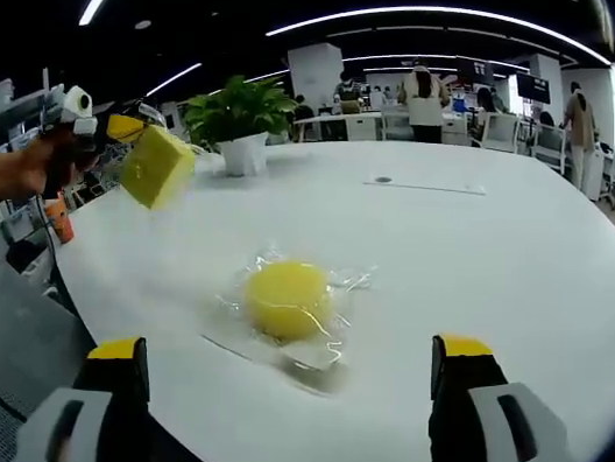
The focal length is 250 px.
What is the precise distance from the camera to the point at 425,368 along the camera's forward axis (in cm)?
16.4

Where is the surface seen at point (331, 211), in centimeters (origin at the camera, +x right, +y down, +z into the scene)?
(4.4, -3.5, 44.6)

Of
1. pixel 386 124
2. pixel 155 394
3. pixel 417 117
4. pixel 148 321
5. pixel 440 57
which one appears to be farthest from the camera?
pixel 440 57

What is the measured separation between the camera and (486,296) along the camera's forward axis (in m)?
0.21

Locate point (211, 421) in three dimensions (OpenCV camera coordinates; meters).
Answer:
(-0.073, 0.151, 0.139)

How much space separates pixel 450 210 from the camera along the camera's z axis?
39.2 centimetres

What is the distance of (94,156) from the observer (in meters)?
0.22

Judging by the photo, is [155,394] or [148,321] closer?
[155,394]

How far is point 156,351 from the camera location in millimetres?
202

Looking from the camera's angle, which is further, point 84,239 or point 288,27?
point 288,27

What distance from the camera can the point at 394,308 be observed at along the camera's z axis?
0.23 metres

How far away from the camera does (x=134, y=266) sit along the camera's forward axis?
1.179 ft

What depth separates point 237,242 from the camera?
0.39 metres

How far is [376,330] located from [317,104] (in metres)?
5.68

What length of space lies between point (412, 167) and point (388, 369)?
596 millimetres

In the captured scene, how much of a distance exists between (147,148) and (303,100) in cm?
561.2

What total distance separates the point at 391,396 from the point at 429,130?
2764 millimetres

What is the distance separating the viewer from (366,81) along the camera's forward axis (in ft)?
16.85

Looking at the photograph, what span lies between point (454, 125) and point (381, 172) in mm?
2587

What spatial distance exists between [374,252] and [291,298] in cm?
15.3

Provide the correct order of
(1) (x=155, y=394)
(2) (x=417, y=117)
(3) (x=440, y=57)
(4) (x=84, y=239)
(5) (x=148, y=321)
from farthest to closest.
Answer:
(3) (x=440, y=57), (2) (x=417, y=117), (4) (x=84, y=239), (5) (x=148, y=321), (1) (x=155, y=394)

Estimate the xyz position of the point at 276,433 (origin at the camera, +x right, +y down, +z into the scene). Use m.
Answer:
(-0.019, 0.147, 0.132)

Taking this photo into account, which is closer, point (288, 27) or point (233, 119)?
point (233, 119)
